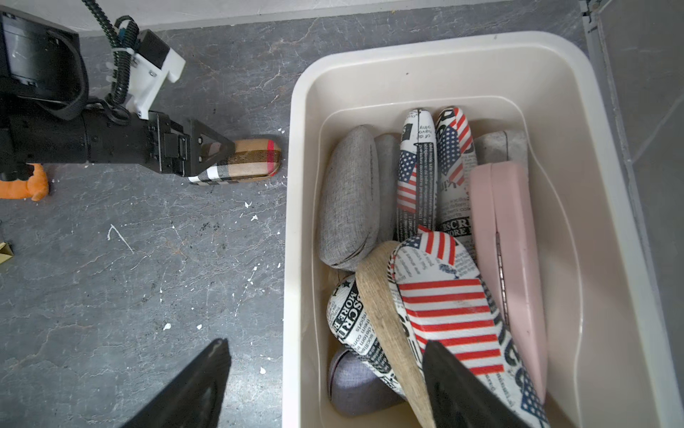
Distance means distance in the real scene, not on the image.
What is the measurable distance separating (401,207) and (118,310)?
44.9 cm

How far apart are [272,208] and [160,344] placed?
0.249m

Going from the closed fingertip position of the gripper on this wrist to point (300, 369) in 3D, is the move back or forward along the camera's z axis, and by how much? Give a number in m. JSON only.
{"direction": "forward", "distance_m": 0.068}

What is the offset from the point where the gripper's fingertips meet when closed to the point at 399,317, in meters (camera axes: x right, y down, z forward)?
(0.047, 0.015, 0.067)

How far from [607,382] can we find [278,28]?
22.84 inches

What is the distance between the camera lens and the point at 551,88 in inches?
7.65

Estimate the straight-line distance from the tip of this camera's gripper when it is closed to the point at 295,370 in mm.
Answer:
87

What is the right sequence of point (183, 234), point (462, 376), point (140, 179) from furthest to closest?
point (140, 179) → point (183, 234) → point (462, 376)

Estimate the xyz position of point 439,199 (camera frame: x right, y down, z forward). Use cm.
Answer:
(10.9, -1.4, 23.6)

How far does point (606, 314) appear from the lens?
0.526 ft

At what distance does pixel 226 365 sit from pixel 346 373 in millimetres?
153

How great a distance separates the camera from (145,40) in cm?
27.2

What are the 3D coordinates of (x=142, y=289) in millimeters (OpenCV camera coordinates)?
(-293, 110, 376)

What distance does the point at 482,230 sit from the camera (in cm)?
16.8

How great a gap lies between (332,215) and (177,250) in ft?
1.011

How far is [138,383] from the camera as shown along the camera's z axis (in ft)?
1.145

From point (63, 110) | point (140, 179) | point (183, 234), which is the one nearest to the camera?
point (63, 110)

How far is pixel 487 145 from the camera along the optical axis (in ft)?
0.717

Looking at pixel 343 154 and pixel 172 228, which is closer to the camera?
pixel 343 154

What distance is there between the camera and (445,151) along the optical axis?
8.99 inches

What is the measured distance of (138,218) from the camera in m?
0.401

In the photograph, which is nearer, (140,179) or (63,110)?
(63,110)

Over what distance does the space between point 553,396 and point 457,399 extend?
0.705 ft

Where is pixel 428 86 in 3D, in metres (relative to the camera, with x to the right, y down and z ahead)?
(0.093, -0.112, 0.226)

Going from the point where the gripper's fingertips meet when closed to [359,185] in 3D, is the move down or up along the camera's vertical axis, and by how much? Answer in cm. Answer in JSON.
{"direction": "up", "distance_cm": 7.3}

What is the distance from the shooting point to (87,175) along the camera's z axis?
1.416ft

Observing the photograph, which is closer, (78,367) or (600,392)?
(600,392)
